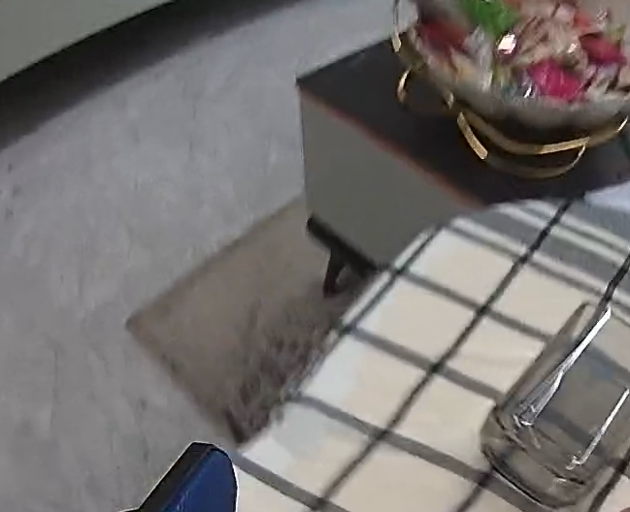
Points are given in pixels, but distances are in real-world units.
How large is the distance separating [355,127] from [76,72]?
1.204 m

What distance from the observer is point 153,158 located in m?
1.264

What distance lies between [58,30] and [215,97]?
429 millimetres

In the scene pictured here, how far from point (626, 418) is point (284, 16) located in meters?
1.622

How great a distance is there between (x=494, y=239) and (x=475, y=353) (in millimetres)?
95

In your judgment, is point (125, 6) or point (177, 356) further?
point (125, 6)

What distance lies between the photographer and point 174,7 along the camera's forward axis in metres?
1.418

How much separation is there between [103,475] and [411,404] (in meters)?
0.668

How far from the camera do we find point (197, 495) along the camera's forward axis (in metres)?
0.096

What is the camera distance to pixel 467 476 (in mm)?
292

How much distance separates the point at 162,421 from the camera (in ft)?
2.844

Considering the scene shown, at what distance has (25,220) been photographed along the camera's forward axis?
1.173 m

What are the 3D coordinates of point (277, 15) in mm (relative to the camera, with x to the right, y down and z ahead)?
(-142, -700, 1661)

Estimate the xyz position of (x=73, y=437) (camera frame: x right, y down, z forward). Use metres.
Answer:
(-0.396, 0.271, 0.859)

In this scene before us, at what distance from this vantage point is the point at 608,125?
0.517 meters

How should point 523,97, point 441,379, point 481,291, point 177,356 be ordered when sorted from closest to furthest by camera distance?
point 441,379
point 481,291
point 523,97
point 177,356

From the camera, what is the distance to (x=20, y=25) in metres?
1.144

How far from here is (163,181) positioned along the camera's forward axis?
1212 millimetres

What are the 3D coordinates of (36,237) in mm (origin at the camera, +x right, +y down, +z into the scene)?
(-584, -43, 1139)

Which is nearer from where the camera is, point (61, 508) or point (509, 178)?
point (509, 178)

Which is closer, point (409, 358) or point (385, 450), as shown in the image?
point (385, 450)

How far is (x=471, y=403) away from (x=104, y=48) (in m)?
1.346

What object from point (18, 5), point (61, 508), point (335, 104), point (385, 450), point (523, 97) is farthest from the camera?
point (18, 5)
